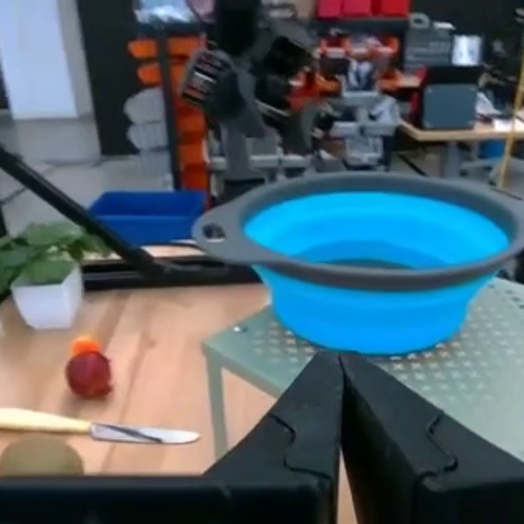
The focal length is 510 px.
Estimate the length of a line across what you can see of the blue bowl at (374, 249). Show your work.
Physical size: about 16.2 cm
Edge pixels: (210, 252), (495, 272)
Size in pixels = sqrt((495 - 210)^2 + (272 - 252)^2) = 286 px
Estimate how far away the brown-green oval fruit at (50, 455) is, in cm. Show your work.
Physical size: about 6.2 cm
Edge pixels: (0, 455), (78, 455)
Size in pixels = 78 - 0 = 78 px
Distance = focal length * physical size / size in pixels = 510 * 6.2 / 78 = 40.5 cm
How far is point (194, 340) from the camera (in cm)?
63.4
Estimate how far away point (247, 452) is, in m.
0.063
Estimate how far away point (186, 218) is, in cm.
231.6
